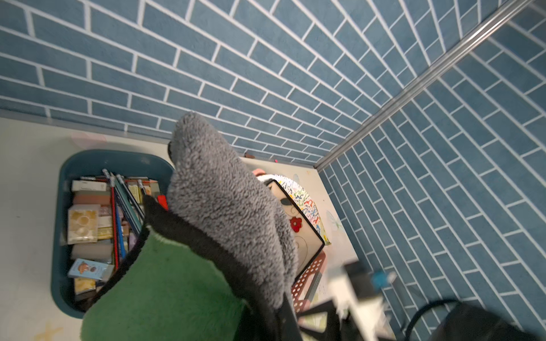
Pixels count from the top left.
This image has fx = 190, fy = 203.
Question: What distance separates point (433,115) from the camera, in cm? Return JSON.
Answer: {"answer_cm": 62.2}

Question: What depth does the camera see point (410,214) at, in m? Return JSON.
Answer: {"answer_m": 0.666}

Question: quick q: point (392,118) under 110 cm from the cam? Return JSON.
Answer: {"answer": true}

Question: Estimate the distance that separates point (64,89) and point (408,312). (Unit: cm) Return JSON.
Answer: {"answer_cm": 109.2}

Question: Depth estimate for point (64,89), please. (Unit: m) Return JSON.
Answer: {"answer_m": 0.350}

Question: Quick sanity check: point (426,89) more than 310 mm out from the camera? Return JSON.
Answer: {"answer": true}

